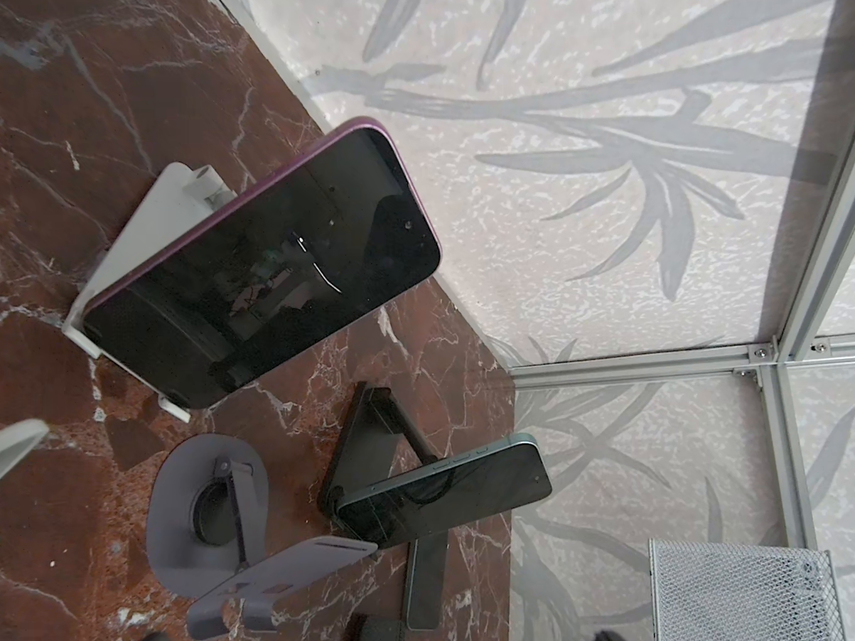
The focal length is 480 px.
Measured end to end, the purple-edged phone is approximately 144 millimeters.
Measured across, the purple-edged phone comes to 69 millimeters.
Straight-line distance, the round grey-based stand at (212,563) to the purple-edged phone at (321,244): 181 millimeters.
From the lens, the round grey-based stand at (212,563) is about 270 millimeters away.
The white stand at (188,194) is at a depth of 262 millimeters.
